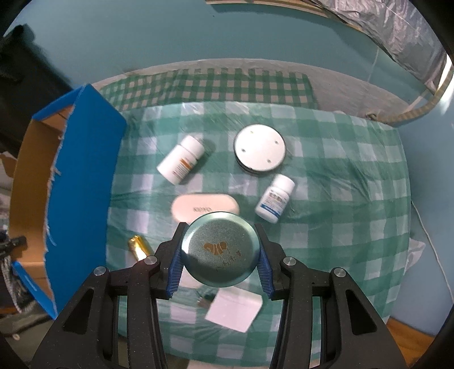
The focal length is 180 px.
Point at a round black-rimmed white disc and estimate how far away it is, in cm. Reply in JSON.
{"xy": [259, 146], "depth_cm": 19.0}
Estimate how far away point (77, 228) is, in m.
0.156
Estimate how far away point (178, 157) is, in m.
0.197
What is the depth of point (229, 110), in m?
0.236
